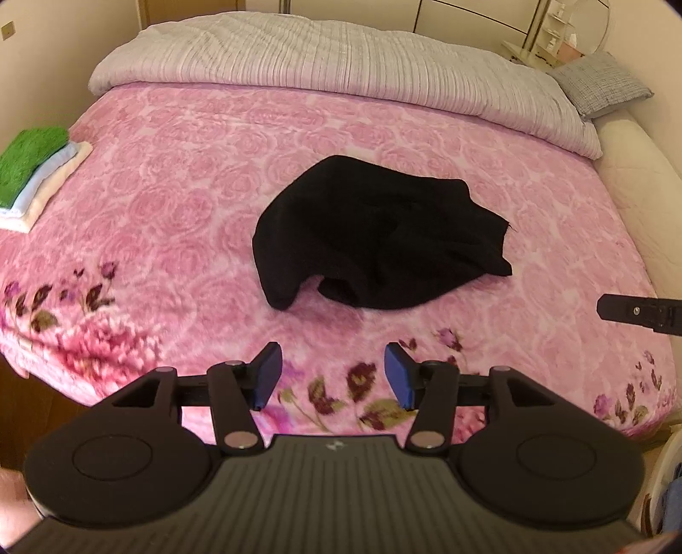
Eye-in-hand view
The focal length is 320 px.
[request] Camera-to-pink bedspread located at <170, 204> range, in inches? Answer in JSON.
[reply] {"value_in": 21.8}
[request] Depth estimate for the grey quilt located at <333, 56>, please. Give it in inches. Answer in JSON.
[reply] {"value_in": 31.7}
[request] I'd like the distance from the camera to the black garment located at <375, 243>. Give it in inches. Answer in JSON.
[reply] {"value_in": 20.7}
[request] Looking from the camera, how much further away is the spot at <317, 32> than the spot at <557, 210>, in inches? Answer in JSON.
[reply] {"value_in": 7.4}
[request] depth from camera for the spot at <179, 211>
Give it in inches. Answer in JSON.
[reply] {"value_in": 21.5}
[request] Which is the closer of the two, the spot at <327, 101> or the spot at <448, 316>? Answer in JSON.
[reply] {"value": "spot at <448, 316>"}
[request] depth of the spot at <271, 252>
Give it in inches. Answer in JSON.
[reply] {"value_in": 18.3}
